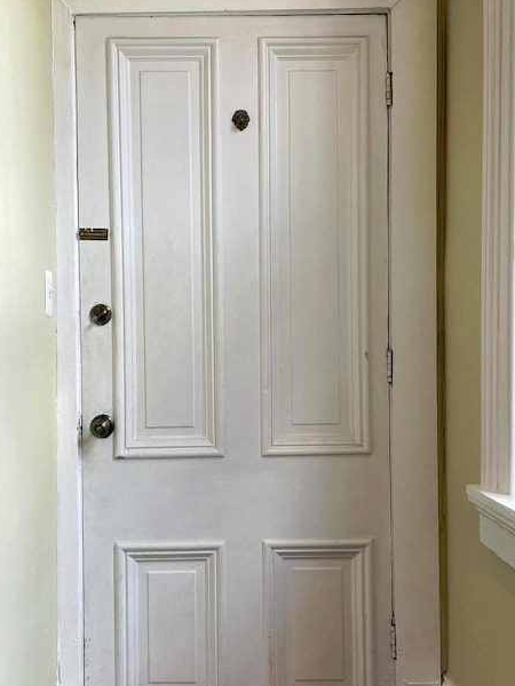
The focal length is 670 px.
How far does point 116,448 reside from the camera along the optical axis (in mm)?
1854

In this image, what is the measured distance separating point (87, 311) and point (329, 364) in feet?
2.26

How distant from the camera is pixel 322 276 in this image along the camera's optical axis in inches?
74.1

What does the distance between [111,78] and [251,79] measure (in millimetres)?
384

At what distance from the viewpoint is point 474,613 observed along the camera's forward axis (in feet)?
5.50

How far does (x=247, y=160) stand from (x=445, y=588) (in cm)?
130

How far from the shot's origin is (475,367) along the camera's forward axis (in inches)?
65.5

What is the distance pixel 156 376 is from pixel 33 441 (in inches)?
15.7

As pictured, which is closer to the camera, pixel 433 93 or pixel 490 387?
pixel 490 387

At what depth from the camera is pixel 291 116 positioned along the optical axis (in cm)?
187

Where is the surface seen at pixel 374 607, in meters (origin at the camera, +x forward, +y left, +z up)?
(1.89, -0.33, -0.74)

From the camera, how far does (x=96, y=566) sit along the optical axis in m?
1.85

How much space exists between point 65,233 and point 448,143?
107cm

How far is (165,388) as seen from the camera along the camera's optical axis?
73.5 inches

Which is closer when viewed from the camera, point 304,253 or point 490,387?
point 490,387

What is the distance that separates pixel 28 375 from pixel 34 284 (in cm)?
23

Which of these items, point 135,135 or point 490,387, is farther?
point 135,135

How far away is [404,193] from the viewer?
1.87m

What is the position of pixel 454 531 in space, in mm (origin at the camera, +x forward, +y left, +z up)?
(1818, -523, -500)

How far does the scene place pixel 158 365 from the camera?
1.86 metres

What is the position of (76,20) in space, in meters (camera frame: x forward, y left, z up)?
(1.83, 0.50, 0.89)
